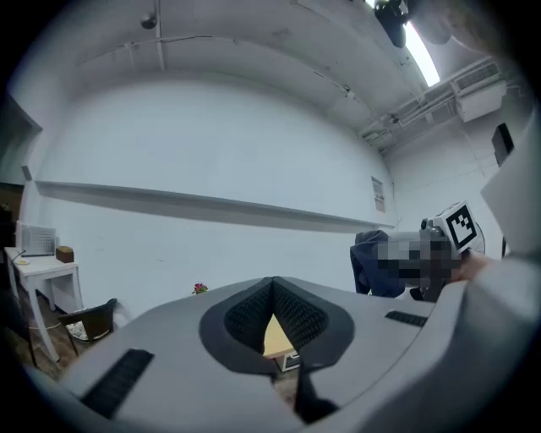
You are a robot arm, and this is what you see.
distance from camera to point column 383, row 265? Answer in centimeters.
16.7 centimeters
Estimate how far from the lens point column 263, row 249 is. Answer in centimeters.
109.3 centimeters
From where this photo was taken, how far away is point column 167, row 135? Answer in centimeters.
77.4 centimeters
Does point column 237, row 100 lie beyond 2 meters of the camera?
No
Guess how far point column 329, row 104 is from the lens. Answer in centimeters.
156.0 centimeters
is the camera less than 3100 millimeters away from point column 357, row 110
Yes
